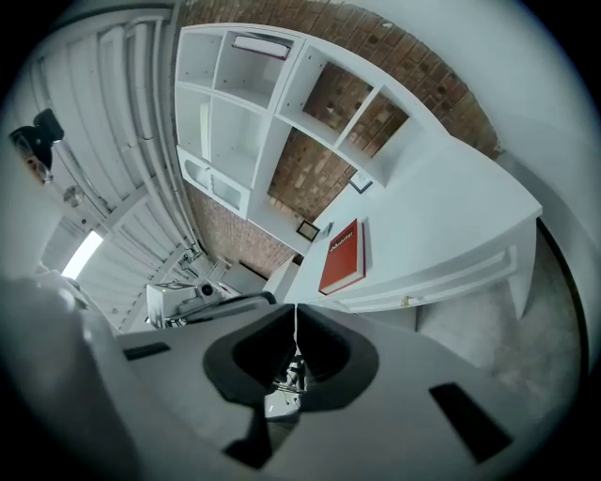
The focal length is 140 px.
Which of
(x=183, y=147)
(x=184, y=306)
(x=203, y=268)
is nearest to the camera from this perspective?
(x=184, y=306)

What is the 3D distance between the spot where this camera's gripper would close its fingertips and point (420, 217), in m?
0.337

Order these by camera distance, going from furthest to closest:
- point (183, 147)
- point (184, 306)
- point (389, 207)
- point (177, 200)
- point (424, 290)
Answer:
point (177, 200), point (183, 147), point (389, 207), point (424, 290), point (184, 306)

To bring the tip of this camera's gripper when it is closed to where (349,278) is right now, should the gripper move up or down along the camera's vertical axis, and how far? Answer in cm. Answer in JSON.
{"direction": "down", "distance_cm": 5.7}

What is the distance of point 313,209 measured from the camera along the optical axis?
43.16 inches

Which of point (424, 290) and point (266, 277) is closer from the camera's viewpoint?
point (424, 290)

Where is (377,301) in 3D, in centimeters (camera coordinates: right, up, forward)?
(22.4, -18.2, 35.7)

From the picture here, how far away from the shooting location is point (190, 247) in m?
2.635

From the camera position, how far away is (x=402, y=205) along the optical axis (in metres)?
0.348

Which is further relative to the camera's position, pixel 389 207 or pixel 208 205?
pixel 208 205

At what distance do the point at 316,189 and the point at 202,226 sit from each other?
2.461m

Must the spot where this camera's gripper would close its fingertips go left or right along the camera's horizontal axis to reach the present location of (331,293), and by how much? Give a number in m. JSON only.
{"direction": "right", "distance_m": 0.112}

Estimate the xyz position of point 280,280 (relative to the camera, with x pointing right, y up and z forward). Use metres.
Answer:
(-0.206, -0.462, 1.484)

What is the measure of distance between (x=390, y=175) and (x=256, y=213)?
34.29 inches

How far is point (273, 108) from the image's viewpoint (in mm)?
400

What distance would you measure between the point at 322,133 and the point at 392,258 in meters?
0.488

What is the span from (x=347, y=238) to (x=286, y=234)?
0.631 m

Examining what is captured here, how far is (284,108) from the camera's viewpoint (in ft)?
1.351

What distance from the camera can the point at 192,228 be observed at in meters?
2.353

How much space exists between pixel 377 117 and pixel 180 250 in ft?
13.006

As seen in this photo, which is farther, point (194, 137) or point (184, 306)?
point (194, 137)

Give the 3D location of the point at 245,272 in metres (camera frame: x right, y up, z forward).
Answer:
(-1.117, -0.736, 2.803)

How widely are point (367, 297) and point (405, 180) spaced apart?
38.6cm

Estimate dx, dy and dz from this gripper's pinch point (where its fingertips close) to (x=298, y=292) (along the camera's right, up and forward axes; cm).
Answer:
(0.0, -23.9, 61.8)

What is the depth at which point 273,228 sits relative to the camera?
1029mm

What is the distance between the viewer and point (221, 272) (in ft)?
10.693

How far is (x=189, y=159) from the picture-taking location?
2.369 ft
